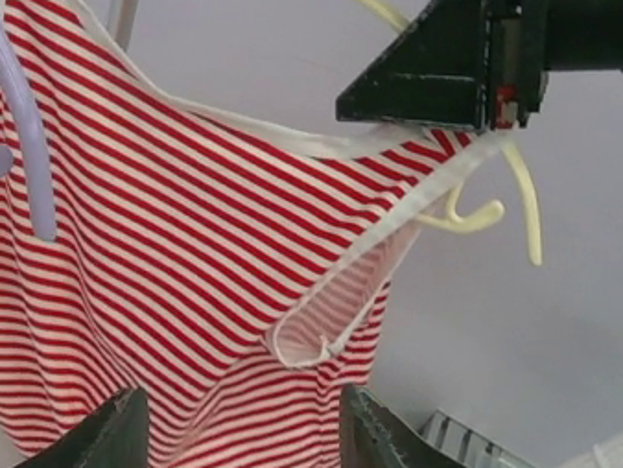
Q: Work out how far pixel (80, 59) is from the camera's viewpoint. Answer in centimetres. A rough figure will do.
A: Estimated at 40 cm.
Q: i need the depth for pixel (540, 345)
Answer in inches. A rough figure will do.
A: Close to 31 in.
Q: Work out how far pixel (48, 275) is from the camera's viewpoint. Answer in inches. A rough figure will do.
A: Its depth is about 17 in.
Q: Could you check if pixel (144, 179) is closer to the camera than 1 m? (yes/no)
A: Yes.
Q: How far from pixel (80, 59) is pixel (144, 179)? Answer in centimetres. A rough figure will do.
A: It's about 8 cm.
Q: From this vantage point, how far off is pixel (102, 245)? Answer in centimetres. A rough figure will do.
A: That's 42 cm.
